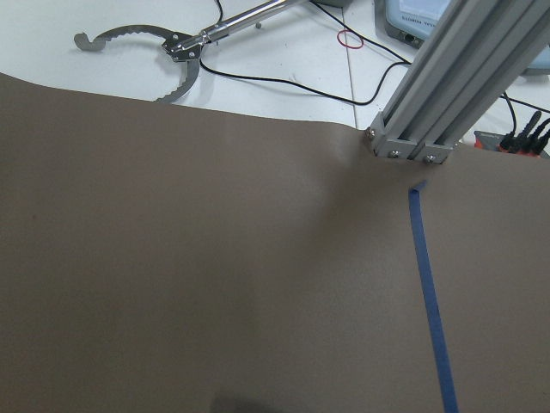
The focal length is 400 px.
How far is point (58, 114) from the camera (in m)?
0.307
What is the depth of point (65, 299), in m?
0.243
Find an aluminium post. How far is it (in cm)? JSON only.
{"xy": [429, 112], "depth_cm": 30.3}
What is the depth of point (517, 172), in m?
0.375
